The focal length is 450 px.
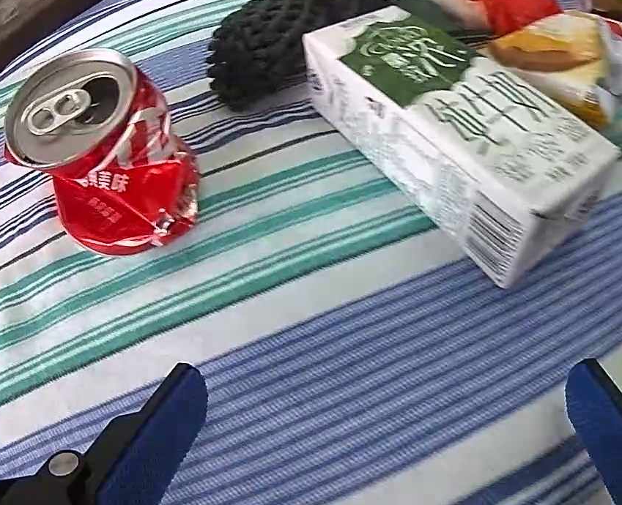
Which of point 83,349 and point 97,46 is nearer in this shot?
point 83,349

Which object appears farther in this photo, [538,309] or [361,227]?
[361,227]

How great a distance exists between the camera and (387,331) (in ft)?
0.43

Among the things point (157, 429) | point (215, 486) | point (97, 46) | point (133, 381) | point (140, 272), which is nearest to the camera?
point (157, 429)

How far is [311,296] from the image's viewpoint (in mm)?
143

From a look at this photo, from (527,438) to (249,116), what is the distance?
17.2 cm

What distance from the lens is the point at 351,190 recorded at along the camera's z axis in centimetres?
16.7

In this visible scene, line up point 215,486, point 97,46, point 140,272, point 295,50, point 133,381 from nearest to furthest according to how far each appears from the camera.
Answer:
point 215,486, point 133,381, point 140,272, point 295,50, point 97,46

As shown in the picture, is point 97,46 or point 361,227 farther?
point 97,46

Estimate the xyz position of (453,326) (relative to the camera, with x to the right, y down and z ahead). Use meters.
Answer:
(0.043, 0.023, 0.131)

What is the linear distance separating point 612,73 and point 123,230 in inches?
7.92

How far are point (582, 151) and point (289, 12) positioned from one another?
0.14 meters

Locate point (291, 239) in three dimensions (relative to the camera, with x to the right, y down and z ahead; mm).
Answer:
(-7, -4, 157)

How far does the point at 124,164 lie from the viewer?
13.6 cm

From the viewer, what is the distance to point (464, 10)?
217 mm

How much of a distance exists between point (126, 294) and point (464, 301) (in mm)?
116

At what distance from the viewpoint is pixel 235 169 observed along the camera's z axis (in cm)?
18.1

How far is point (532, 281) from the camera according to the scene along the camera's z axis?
136 mm

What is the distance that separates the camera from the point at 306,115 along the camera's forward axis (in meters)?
0.20

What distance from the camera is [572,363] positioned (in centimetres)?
11.7

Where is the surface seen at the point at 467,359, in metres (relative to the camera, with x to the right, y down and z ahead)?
(0.045, 0.032, 0.124)

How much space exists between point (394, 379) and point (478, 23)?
201 mm

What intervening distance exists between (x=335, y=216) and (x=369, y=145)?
0.03 m
